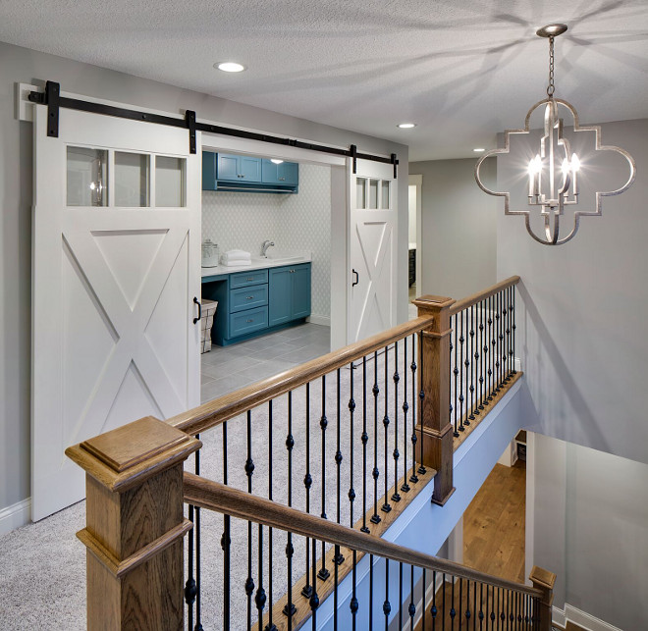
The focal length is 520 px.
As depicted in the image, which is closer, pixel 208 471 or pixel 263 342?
pixel 208 471

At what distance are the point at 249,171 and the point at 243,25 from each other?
423cm

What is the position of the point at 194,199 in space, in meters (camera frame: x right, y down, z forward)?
(-0.80, -0.72, 3.20)

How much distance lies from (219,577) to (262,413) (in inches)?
69.6

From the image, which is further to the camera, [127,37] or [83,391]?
[83,391]

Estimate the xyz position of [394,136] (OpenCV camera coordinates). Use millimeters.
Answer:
(675, -1717, 4973)

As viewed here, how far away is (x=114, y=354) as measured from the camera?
2.81 metres

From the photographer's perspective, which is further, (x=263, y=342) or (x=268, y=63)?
(x=263, y=342)

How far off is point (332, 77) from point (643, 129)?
2744 mm

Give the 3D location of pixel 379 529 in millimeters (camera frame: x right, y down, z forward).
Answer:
(253, 977, 2363)

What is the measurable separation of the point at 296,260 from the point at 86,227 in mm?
4407

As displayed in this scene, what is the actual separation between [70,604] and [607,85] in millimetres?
3841

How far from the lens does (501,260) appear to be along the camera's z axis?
490cm

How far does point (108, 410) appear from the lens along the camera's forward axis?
9.23 feet

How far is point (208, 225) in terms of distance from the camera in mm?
6410

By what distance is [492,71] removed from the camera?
9.22 feet

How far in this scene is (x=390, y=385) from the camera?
427 cm

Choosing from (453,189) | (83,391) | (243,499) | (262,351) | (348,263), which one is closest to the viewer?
(243,499)

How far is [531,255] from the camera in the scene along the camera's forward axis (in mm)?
4727

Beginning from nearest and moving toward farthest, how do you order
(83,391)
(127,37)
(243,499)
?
1. (243,499)
2. (127,37)
3. (83,391)

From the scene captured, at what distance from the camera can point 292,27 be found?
2182 mm

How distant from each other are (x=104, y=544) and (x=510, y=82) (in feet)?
10.3

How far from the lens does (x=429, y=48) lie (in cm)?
244
